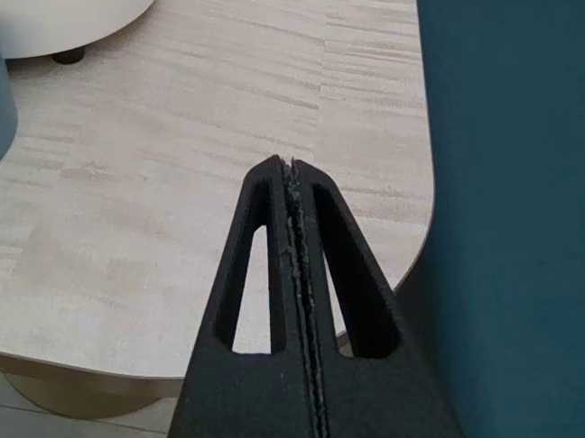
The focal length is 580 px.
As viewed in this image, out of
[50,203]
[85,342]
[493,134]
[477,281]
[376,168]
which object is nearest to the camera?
[85,342]

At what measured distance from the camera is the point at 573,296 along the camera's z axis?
2.153 ft

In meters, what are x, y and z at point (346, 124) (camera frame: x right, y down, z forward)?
(0.030, -0.054, 0.340)

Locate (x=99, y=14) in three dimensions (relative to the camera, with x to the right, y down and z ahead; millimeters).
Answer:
(-114, -121, 330)

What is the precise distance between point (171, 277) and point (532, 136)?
0.683 meters

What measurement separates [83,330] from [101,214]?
6.3cm

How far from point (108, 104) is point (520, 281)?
1.650 feet

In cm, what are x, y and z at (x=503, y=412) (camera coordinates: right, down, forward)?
(19.2, 17.8, 56.2)

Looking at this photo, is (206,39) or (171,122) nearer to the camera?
(171,122)

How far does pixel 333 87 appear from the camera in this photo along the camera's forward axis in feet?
1.181

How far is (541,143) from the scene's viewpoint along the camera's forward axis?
2.656 feet

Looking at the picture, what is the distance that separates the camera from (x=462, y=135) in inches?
31.47

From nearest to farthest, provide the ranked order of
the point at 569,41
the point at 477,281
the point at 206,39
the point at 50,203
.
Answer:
the point at 50,203
the point at 206,39
the point at 477,281
the point at 569,41

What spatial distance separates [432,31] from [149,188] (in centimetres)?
78.1

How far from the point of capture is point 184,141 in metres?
0.316

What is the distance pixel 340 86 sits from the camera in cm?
36.2

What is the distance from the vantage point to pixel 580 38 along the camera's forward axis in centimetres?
98.0

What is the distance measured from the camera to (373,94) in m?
0.360

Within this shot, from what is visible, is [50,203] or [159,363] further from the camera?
[50,203]

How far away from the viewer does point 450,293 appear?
2.108 ft

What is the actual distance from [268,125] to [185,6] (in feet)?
0.435

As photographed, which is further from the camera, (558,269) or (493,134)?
(493,134)

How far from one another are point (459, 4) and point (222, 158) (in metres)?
0.840
